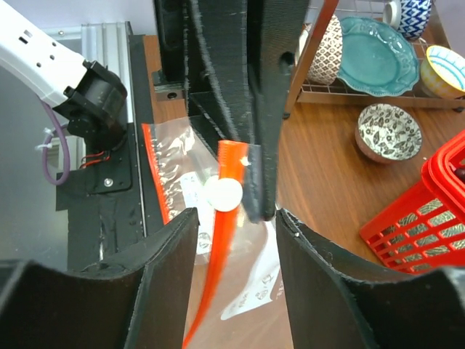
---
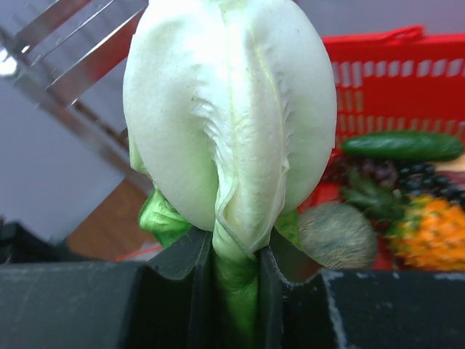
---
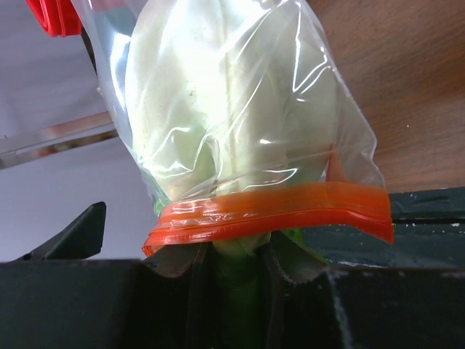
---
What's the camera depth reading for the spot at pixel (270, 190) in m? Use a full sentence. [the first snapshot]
The spot at pixel (270, 190) is at a depth of 0.146 m.
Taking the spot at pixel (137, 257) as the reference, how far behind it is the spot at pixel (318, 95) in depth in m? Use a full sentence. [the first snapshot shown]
Measured from the camera, the spot at pixel (318, 95) sits behind the spot at pixel (137, 257) by 0.421 m.
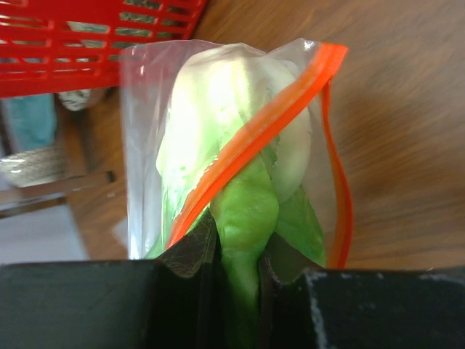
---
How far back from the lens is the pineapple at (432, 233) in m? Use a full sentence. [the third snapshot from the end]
Seen from the camera, the pineapple at (432, 233) lies at a depth of 0.348 m.
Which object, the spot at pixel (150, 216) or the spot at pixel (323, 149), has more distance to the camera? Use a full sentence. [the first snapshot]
Of the pair the spot at pixel (150, 216) and the spot at pixel (323, 149), the one farther out is the spot at pixel (323, 149).
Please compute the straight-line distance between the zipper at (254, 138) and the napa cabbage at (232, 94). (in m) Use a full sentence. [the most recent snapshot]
The real-world distance between the zipper at (254, 138) and the napa cabbage at (232, 94) is approximately 0.026 m.
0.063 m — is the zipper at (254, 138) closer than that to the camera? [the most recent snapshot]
No.
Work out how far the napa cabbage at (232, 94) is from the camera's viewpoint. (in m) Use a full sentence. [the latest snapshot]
Measured from the camera, the napa cabbage at (232, 94) is 0.120 m away.
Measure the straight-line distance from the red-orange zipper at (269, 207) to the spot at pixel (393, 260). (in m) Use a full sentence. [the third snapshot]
The real-world distance between the red-orange zipper at (269, 207) and the spot at pixel (393, 260) is approximately 0.332 m.
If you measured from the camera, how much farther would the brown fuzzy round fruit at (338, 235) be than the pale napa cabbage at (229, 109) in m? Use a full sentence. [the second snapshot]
Relative to the pale napa cabbage at (229, 109), the brown fuzzy round fruit at (338, 235) is further back by 0.287 m.
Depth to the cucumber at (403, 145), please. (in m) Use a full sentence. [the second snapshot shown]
The camera is separated from the cucumber at (403, 145) by 0.422 m.
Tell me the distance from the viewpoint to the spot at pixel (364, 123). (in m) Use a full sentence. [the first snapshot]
The distance between the lens and the spot at pixel (364, 123) is 0.535 m.
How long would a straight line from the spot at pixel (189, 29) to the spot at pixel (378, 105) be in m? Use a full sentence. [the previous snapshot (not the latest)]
As the crow flies, the spot at pixel (189, 29) to the spot at pixel (378, 105) is 0.251 m.
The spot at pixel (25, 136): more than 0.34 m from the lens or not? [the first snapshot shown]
Yes.
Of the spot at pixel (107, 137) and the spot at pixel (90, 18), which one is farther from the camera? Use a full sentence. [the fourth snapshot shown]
When the spot at pixel (90, 18) and the spot at pixel (107, 137) are compared by camera distance, the farther is the spot at pixel (107, 137).
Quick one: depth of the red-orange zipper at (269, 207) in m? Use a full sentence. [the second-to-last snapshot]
The red-orange zipper at (269, 207) appears at a camera distance of 0.094 m.
